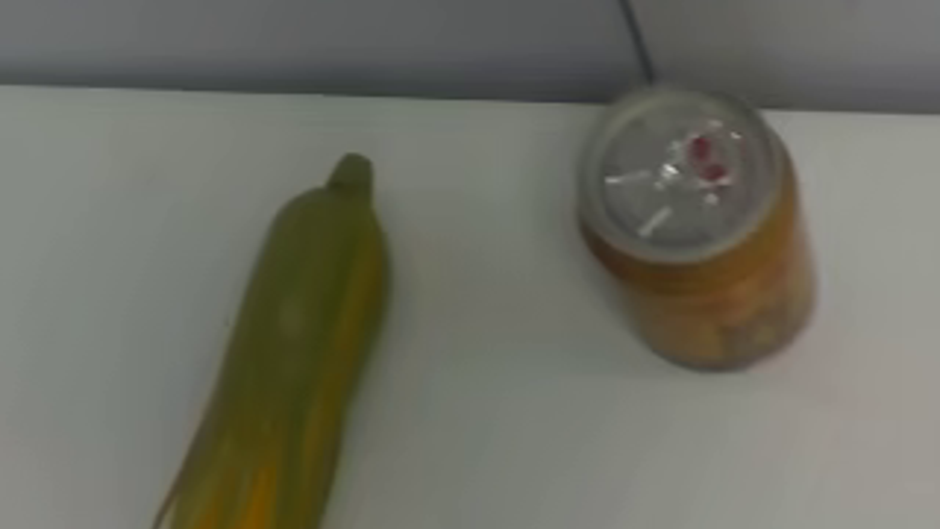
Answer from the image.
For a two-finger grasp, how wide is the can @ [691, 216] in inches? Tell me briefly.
Something like 2.3 inches.
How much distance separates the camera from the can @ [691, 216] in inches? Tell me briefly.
20.2 inches, roughly.
